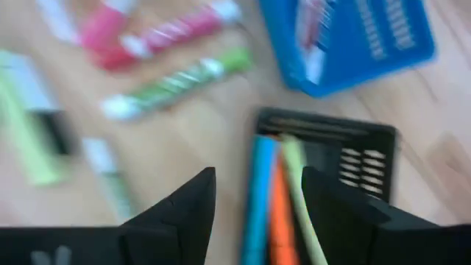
1. If the blue marker at <254, 245> should be pushed away from the green marker at <125, 107>, do the fingers go on its right or left side in the camera image?
Left.
2. Does nudging the blue marker at <254, 245> toward the right edge of the picture mean closing in on the green marker at <125, 107> sideways?
No.
3. With image rows numbered from the top starting at zero, is the row number of the blue marker at <254, 245> smaller than that of the pink marker at <219, 14>?
No.
